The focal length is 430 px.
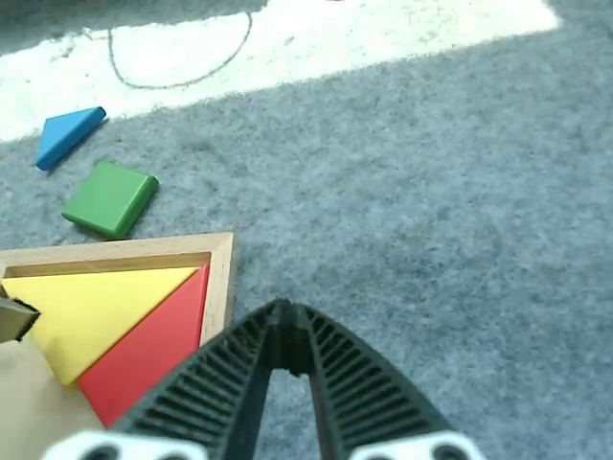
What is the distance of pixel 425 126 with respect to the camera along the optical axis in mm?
212

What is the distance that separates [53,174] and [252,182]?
0.378ft

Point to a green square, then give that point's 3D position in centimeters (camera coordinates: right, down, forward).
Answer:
(110, 196), at (-10.1, -1.6, 21.2)

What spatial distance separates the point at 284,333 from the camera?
0.374 ft

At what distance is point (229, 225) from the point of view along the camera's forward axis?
0.204 m

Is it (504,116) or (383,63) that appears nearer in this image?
(504,116)

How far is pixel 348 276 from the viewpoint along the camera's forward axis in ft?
0.590

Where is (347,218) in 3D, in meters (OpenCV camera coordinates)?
(0.013, -0.005, 0.193)

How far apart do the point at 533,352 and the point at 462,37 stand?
0.169 metres

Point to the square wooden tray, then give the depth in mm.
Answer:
(222,279), 181 mm

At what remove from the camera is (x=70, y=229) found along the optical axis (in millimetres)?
217

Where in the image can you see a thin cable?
(182, 84)

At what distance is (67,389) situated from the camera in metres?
0.173

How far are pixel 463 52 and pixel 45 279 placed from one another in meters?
0.235

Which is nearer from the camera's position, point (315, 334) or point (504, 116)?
point (315, 334)

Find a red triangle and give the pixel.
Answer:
[152,351]

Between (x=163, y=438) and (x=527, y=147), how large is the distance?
18.7cm

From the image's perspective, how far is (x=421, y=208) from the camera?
18.9 centimetres

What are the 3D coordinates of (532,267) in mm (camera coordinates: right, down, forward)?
(83, 15, 169)

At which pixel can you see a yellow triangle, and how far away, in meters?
[106,307], 0.182 meters

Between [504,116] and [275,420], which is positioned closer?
[275,420]

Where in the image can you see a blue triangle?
[68,134]

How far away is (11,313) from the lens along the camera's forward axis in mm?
152
